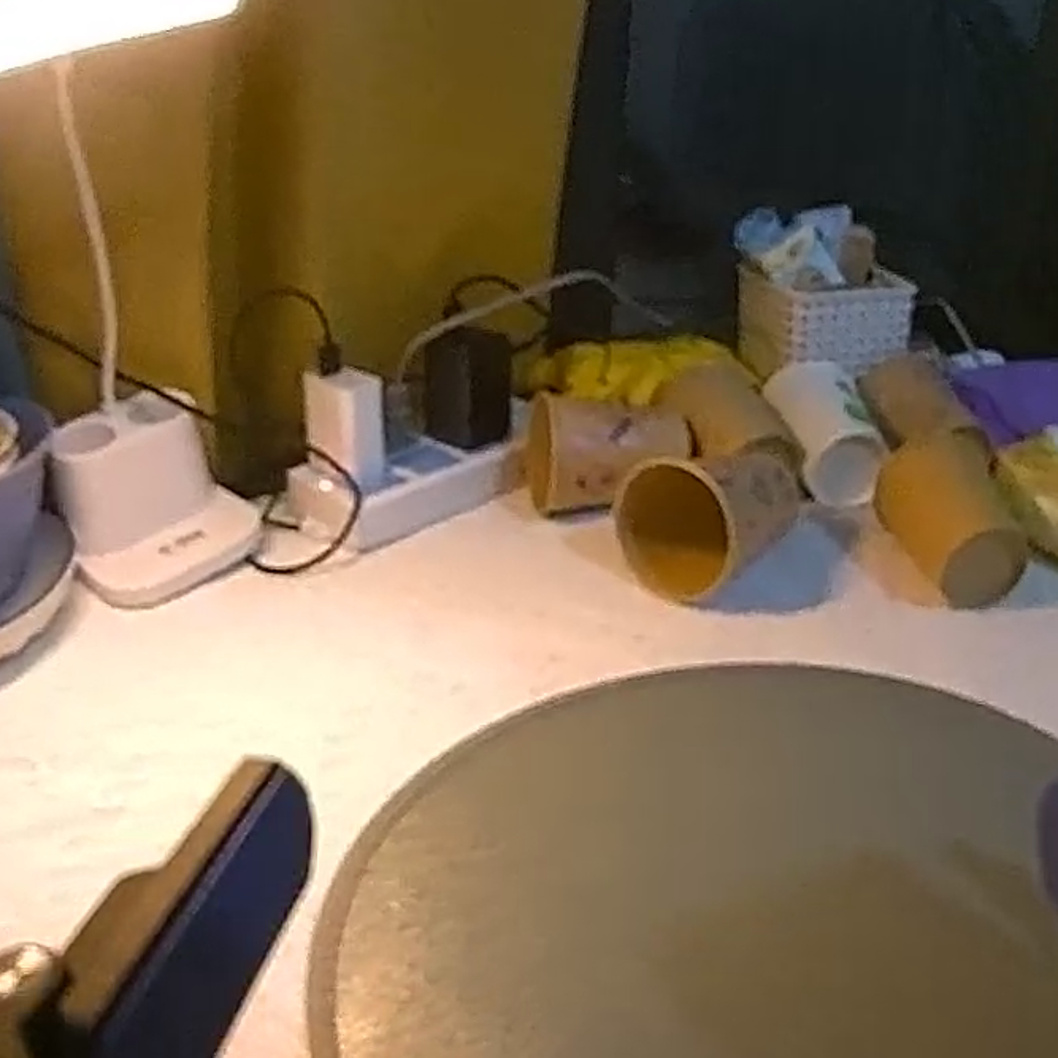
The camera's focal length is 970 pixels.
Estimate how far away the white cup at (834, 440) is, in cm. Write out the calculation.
Actual span ~ 10.0 cm
Edges: (799, 363), (862, 502)
Apparent span = sqrt((862 - 799)**2 + (502 - 363)**2) = 153 px
Distance from the camera = focal length * actual span / apparent span = 970 * 10.0 / 153 = 63.4 cm
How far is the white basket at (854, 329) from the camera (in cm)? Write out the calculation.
Actual span ~ 12.0 cm
Edges: (739, 321), (910, 323)
Apparent span = sqrt((910 - 739)**2 + (323 - 321)**2) = 171 px
Distance from the camera = focal length * actual span / apparent span = 970 * 12.0 / 171 = 68.1 cm
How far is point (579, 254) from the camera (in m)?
0.674
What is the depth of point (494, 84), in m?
0.532
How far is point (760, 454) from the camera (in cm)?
53.6
